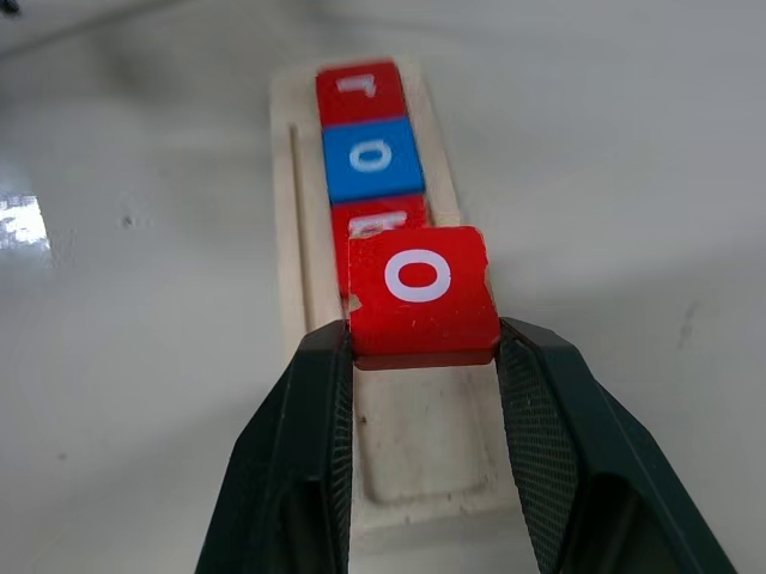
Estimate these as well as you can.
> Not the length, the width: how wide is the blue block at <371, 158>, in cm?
3.1 centimetres.
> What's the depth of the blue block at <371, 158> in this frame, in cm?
15.9 centimetres.
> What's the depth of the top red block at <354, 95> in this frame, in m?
0.173 metres.
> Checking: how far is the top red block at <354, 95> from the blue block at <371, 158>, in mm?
31 millimetres.
